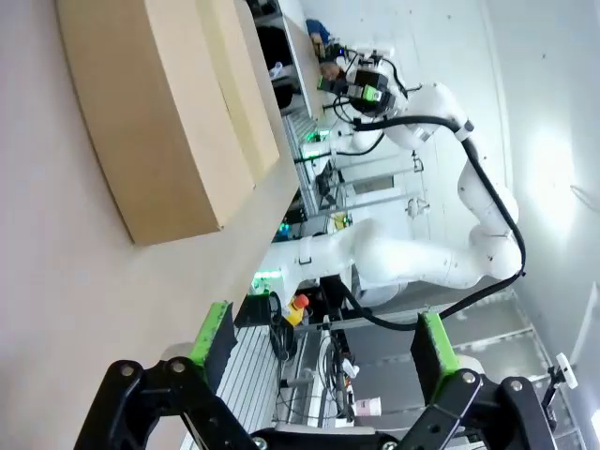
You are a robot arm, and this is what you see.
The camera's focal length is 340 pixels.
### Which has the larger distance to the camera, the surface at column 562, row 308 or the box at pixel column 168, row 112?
the surface at column 562, row 308

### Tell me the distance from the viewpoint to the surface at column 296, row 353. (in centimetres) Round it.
106 cm

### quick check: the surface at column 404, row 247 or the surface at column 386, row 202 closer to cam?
the surface at column 404, row 247

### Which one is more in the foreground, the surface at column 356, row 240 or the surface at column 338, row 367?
the surface at column 356, row 240

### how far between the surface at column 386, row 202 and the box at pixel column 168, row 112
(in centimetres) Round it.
176 cm

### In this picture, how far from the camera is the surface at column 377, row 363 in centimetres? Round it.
307 cm

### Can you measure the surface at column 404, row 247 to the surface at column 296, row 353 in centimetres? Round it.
53 cm

